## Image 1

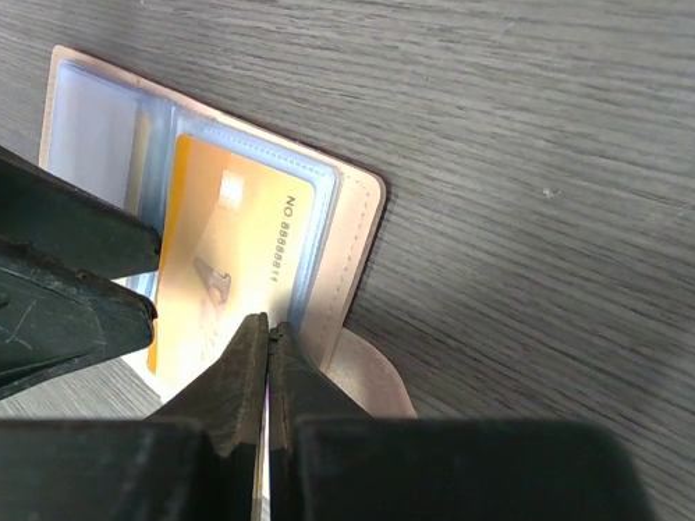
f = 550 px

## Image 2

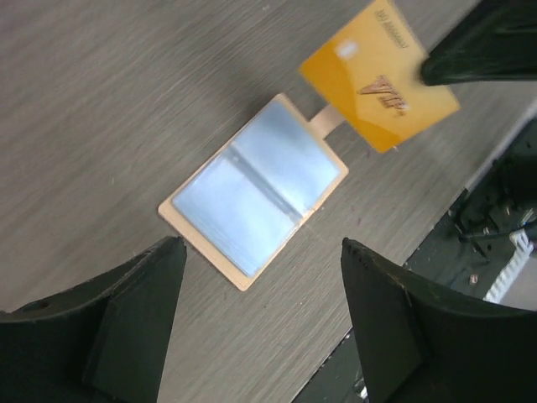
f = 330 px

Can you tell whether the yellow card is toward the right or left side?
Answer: right
